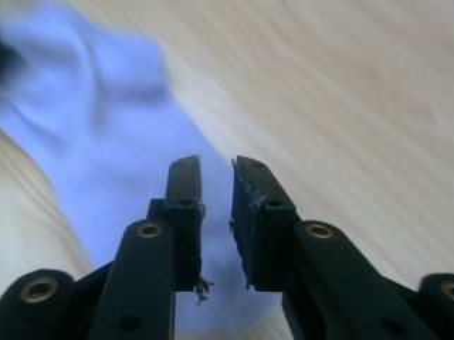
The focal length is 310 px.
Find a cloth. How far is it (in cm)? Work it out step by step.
Location: (80, 102)
Edge pixels: (65, 213), (193, 123)
Apparent size = √((193 - 65)² + (213 - 123)²) = 156 px
Actual size ≈ 8.1 cm
Depth = focal length × actual size / apparent size = 310 × 8.1 / 156 = 16.1 cm
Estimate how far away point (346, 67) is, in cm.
19.9
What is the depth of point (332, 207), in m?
0.159
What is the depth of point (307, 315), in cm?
6.1
